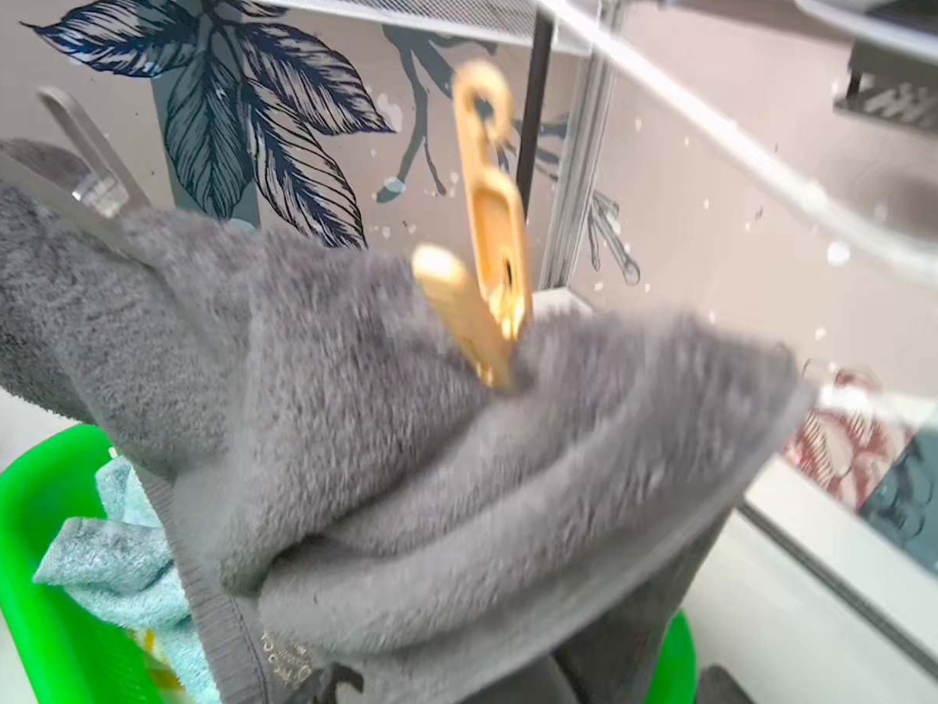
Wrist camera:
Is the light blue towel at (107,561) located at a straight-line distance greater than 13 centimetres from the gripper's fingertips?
yes
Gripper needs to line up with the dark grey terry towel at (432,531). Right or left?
left
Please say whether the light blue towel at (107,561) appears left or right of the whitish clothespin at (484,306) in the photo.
left
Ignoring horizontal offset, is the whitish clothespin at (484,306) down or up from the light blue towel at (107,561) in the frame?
up
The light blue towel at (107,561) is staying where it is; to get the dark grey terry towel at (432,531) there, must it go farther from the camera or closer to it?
farther
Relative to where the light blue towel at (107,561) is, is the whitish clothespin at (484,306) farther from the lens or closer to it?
closer
